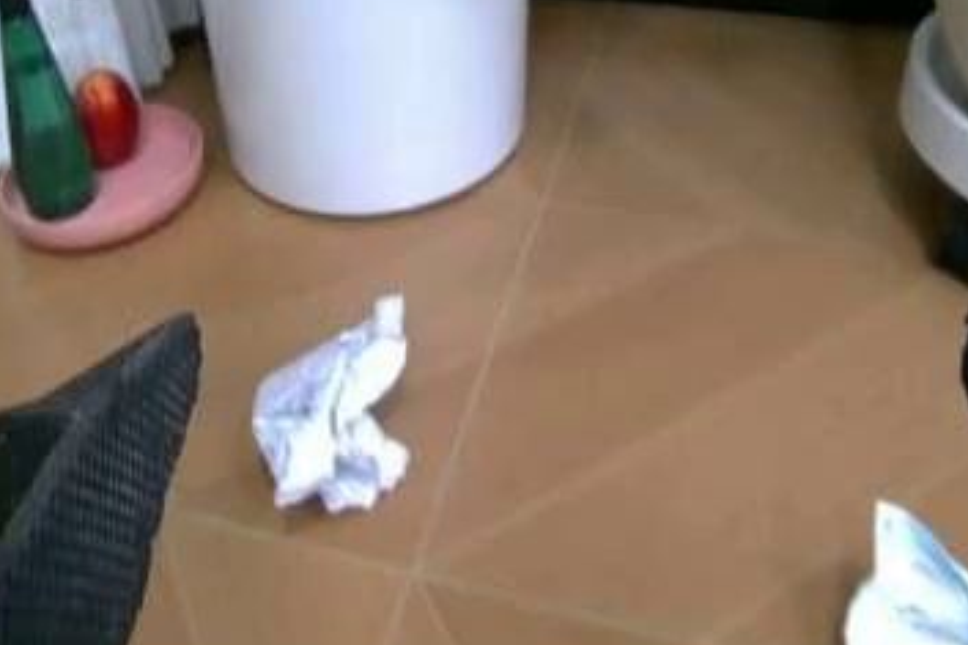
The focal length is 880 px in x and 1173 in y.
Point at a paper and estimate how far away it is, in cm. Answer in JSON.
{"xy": [324, 448], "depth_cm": 62.8}
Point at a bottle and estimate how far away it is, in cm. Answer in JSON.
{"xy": [50, 160], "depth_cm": 90.3}
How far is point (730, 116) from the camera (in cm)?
102.0
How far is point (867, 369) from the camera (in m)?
0.73
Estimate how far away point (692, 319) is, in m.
0.78
